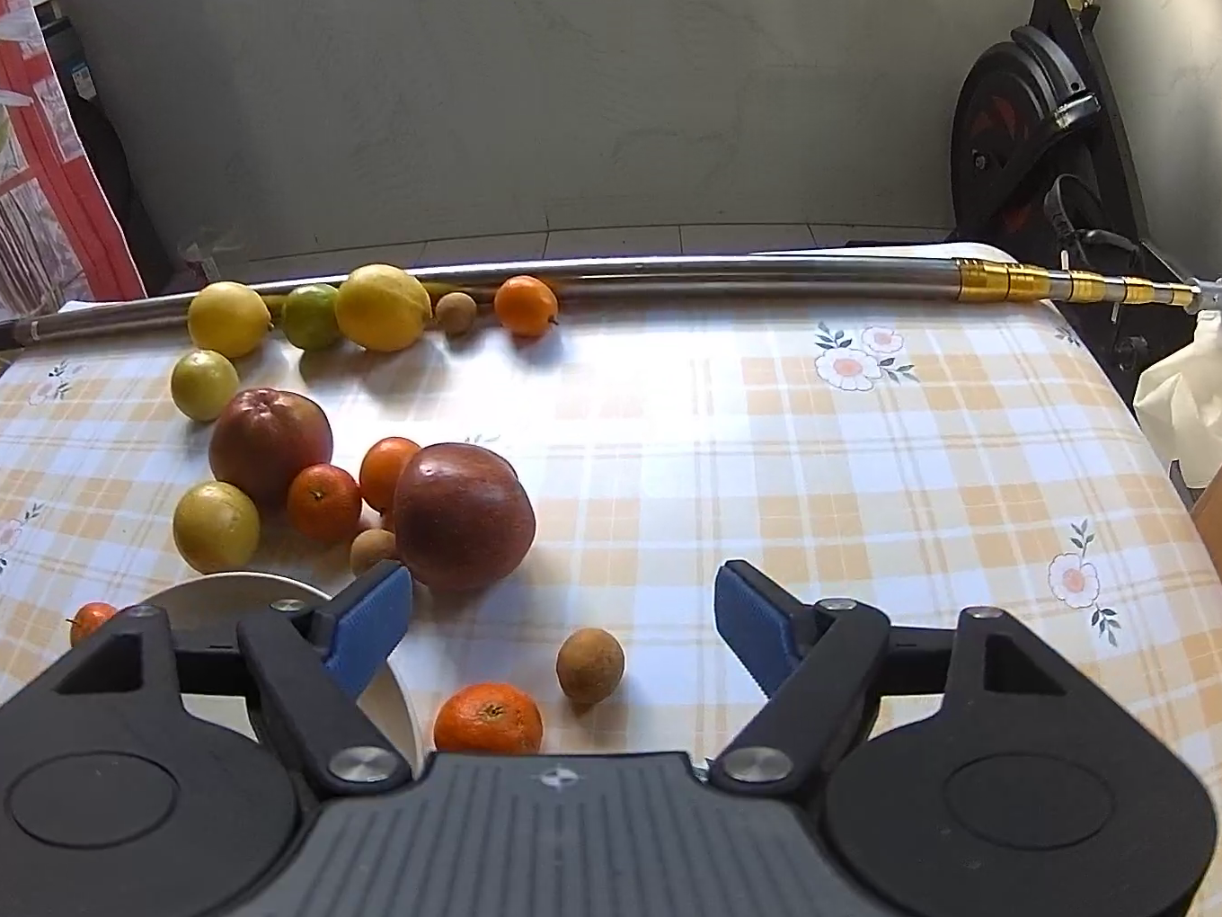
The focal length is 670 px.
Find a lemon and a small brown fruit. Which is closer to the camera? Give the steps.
Lemon: pixel (226, 314), depth ~ 42.9 cm
Small brown fruit: pixel (590, 659), depth ~ 23.9 cm
Depths: 23.9 < 42.9
Answer: small brown fruit
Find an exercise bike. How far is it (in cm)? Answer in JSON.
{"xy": [1059, 123], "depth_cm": 71.8}
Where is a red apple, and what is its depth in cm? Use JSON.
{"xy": [271, 435], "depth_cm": 31.5}
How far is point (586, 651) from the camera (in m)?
0.24
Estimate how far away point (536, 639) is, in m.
0.27
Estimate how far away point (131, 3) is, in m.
1.16
